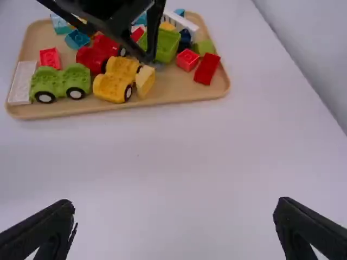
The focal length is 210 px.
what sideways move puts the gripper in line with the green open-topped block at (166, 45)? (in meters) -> 0.016 m left.
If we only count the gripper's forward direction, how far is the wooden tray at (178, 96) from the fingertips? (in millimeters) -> 295 mm.
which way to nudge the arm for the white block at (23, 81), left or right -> Left.
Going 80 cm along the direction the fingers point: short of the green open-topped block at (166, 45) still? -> No.
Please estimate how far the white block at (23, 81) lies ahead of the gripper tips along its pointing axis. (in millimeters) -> 293 mm.
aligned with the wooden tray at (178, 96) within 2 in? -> Yes.
